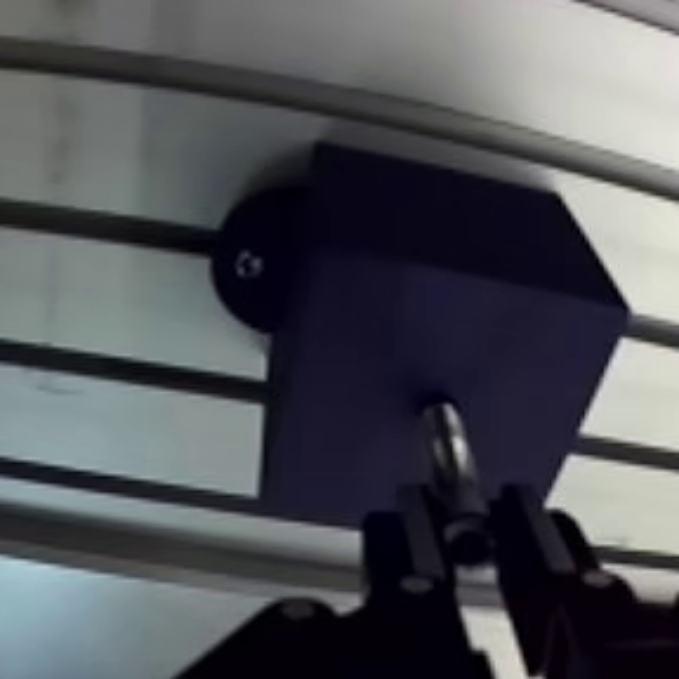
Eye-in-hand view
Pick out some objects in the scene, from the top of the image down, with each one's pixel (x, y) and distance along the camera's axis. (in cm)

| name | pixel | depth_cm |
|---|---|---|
| black round disc | [258, 246] | 25.2 |
| dark blue box | [413, 286] | 19.5 |

